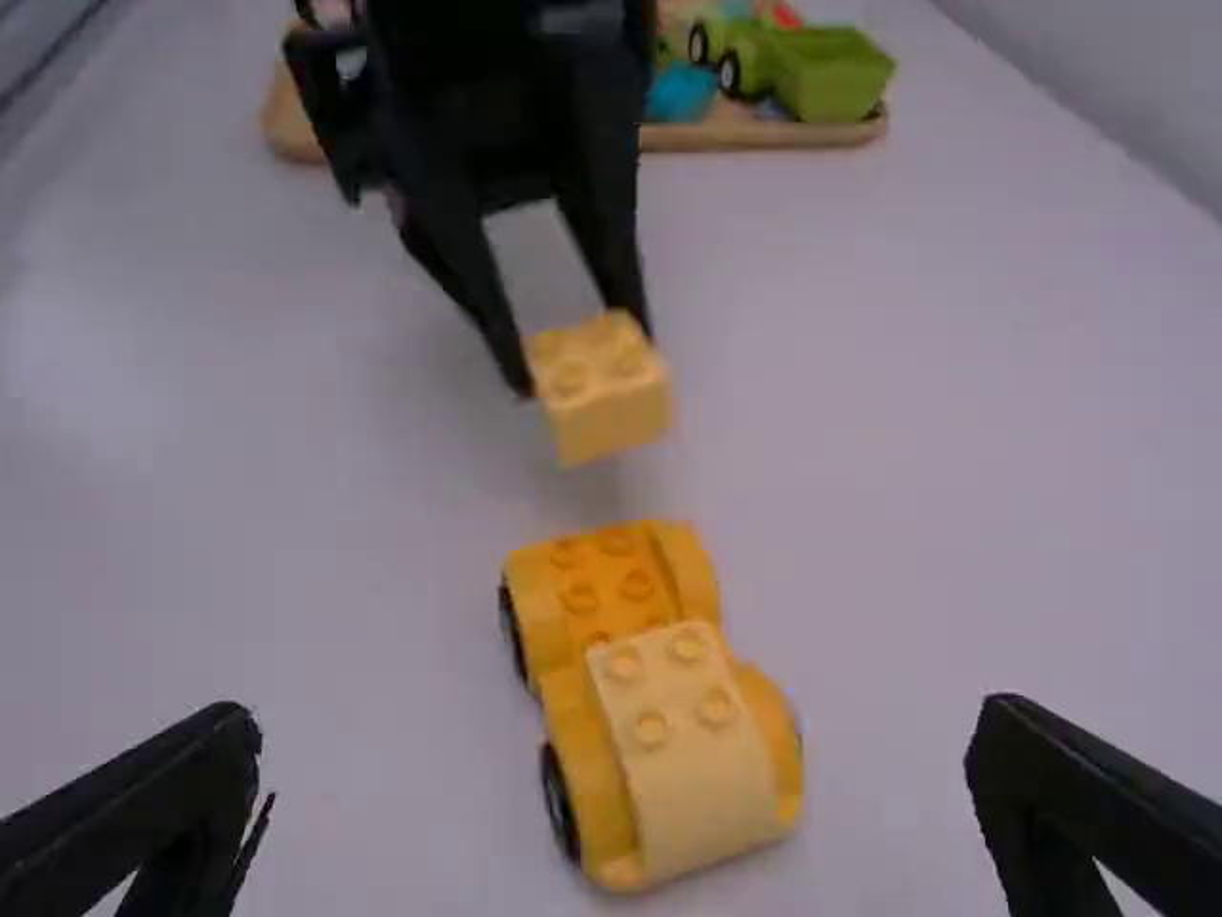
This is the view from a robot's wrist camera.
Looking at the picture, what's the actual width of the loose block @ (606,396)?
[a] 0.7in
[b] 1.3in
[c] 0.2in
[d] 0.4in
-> b
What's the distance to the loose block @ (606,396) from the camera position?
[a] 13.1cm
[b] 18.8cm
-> b
